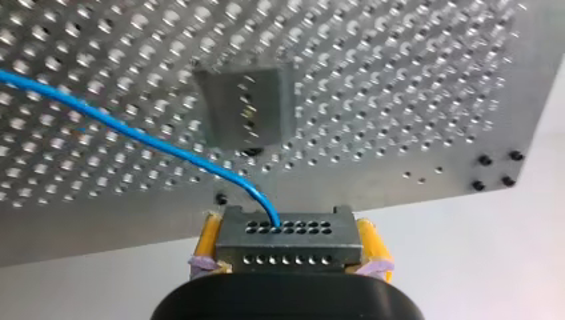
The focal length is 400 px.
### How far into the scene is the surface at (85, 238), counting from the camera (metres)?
0.355 m.

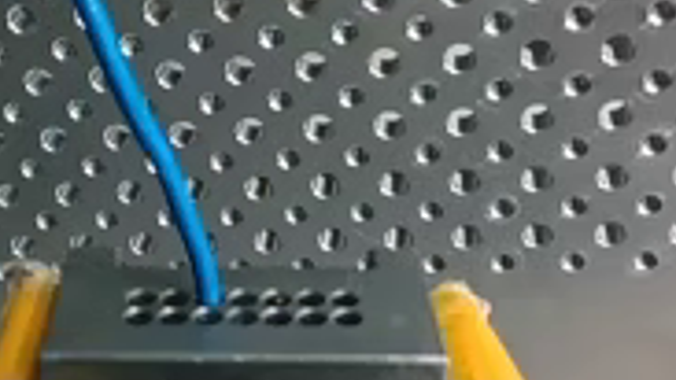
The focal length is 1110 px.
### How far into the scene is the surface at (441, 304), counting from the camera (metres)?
0.129 m.

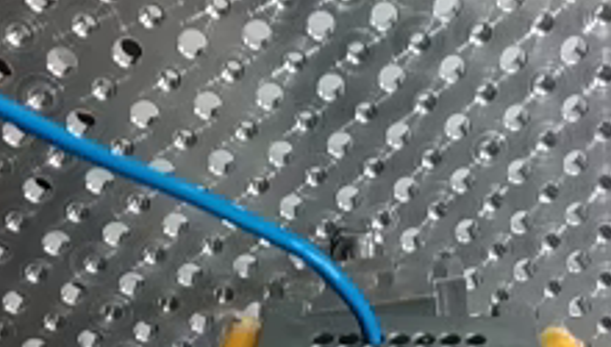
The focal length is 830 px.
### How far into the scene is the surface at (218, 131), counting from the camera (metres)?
0.279 m.

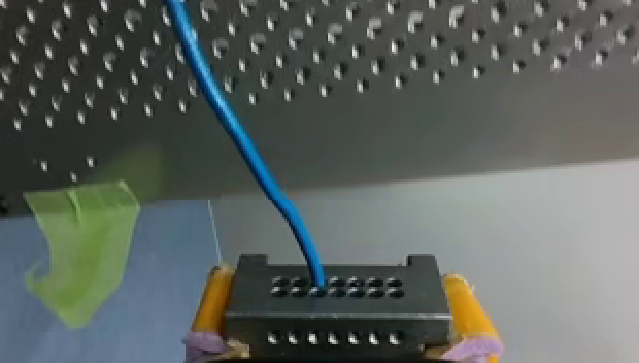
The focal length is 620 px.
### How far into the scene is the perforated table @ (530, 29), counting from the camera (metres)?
0.307 m.

